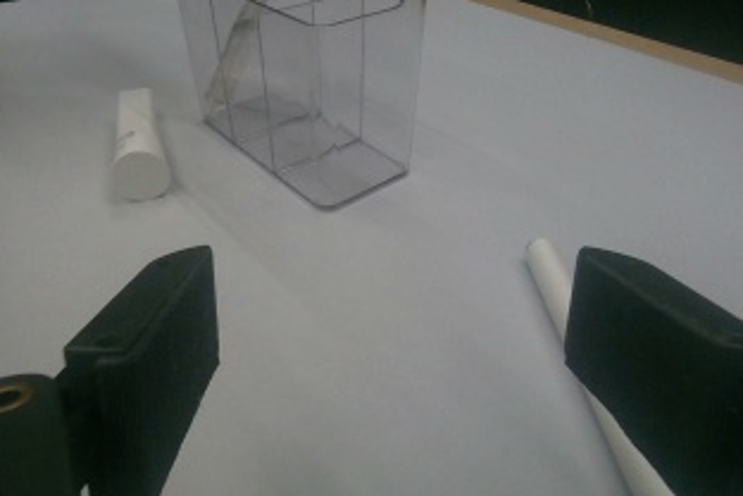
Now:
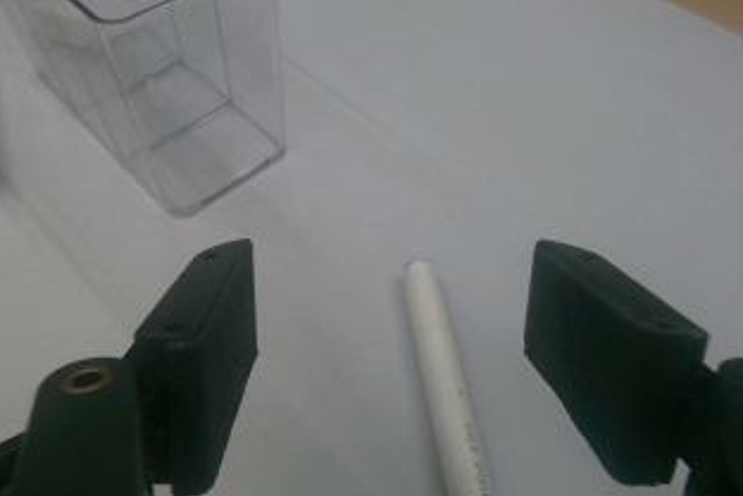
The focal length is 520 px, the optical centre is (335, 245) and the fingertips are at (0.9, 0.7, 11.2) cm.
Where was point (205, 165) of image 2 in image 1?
[344, 178]
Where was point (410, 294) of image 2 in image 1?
[536, 264]
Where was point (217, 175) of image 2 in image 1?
[354, 185]
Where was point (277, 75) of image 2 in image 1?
[411, 111]
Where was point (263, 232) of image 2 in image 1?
[394, 224]
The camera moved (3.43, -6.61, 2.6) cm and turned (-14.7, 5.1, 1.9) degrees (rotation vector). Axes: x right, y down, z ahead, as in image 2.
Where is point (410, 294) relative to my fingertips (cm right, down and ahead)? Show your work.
Same point in image 1: (536, 264)
Lens distortion: small
Corrected for the turn = (536, 264) rotated by (14.7, -5.1, -1.9) degrees = (487, 124)
Shift in y = 124 − 294 = -170 px
Pixels from centre = 124 − 245 = -121 px
Depth = (focal length × move down − pixels from centre × move ahead) ÷ shift = (520 × (-6.61) − (-121) × 2.6) ÷ (-170) = (-3437.2 − (-314.6)) ÷ (-170) = -3122.6 ÷ (-170) = 18.4 cm
Right of the camera = (x − centre x) × depth ÷ focal length = (410 − 335) × 18.4 ÷ 520 = 2.7 cm
Down from the camera = (y − centre y) × depth ÷ focal length = (294 − 245) × 18.4 ÷ 520 = 1.7 cm
Offset = (right, down, depth) − fingertips = (2.7, 1.7, 18.4) − (0.9, 0.7, 11.2) = (1.8, 1.0, 7.2) cm
Is that point where the fingertips would close? no
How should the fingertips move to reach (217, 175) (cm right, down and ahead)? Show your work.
Same point in image 1: (354, 185)
Lens distortion: small
Corrected for the turn = (354, 185) rotated by (14.7, -5.1, -1.9) degrees = (303, 42)
Shift in y = 42 − 175 = -133 px
Pixels from centre = 42 − 245 = -203 px
Depth = (focal length × move down − pixels from centre × move ahead) ÷ shift = (520 × (-6.61) − (-203) × 2.6) ÷ (-133) = (-3437.2 − (-527.8)) ÷ (-133) = -2909.4 ÷ (-133) = 21.9 cm
Right of the camera = (x − centre x) × depth ÷ focal length = (217 − 335) × 21.9 ÷ 520 = -5.0 cm
Down from the camera = (y − centre y) × depth ÷ focal length = (175 − 245) × 21.9 ÷ 520 = -2.9 cm
Offset = (right, down, depth) − fingertips = (-5.0, -2.9, 21.9) − (0.9, 0.7, 11.2) = (-5.9, -3.6, 10.7) cm
Is that point where the fingertips would close? no
